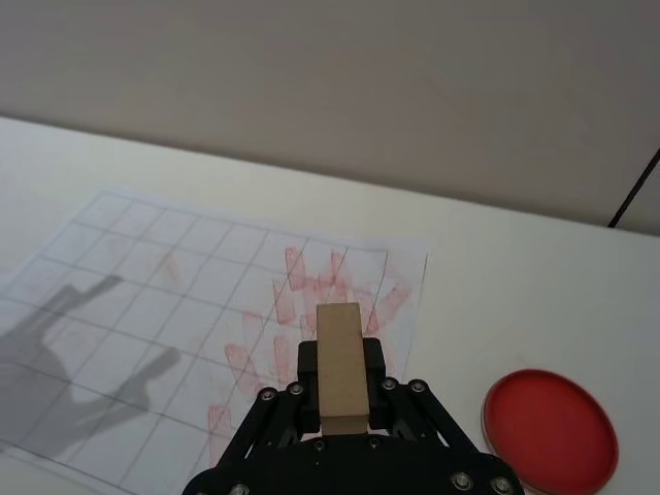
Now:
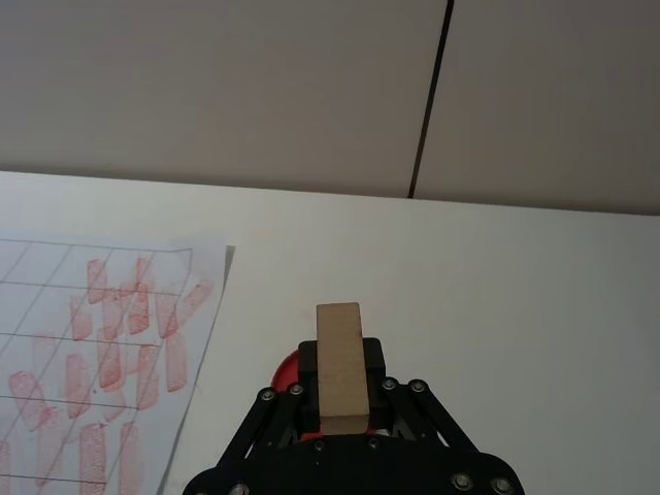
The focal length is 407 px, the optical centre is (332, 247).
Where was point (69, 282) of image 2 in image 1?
[270, 265]
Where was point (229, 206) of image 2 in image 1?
[418, 213]
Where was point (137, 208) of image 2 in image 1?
[327, 203]
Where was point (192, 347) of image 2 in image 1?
[393, 350]
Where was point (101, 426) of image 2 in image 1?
hidden
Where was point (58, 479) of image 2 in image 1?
hidden
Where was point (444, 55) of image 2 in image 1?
out of view
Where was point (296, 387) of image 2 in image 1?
on the gripper
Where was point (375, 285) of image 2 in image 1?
[582, 317]
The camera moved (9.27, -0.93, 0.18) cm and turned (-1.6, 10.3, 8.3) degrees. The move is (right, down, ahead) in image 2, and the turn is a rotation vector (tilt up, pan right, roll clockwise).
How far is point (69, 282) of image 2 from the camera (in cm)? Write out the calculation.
Same point in image 1: (270, 265)
Lens distortion: small
With the camera's turn undone = (270, 265) rotated by (1.6, -10.3, -8.3) degrees = (195, 269)
Parallax in x = 195 - 69 = 126 px
Pixels from centre = 195 - 332 = -137 px
Depth = (focal length × move right - pixels from centre × move ahead) / parallax = (407 × 9.27 - (-137) × 0.18) / 126 = (3772.89 - (-24.66)) / 126 = 3797.55 / 126 = 30.1 cm
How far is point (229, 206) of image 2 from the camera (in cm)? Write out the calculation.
Same point in image 1: (418, 213)
Lens distortion: small
With the camera's turn undone = (418, 213) rotated by (1.6, -10.3, -8.3) degrees = (337, 196)
Parallax in x = 337 - 229 = 108 px
Pixels from centre = 337 - 332 = 5 px
Depth = (focal length × move right - pixels from centre × move ahead) / parallax = (407 × 9.27 - 5 × 0.18) / 108 = (3772.89 - 0.9) / 108 = 3771.99 / 108 = 34.9 cm
